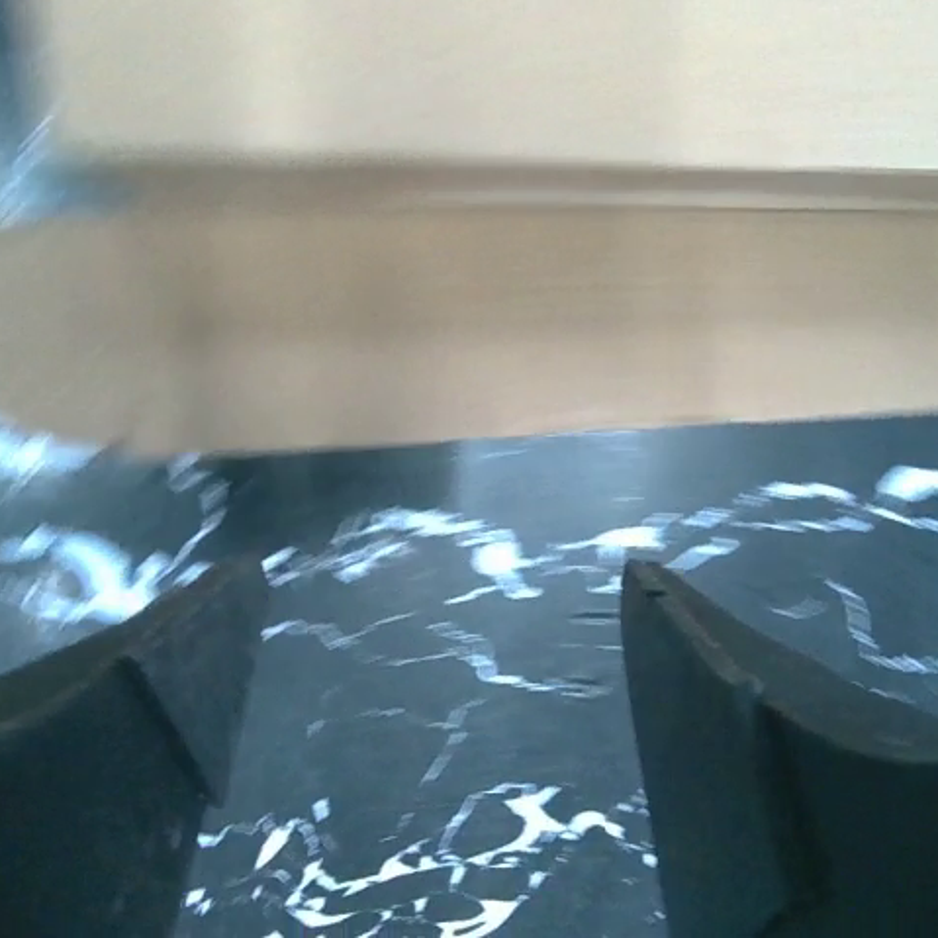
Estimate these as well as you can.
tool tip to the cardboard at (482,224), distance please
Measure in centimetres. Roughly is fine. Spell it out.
ten centimetres
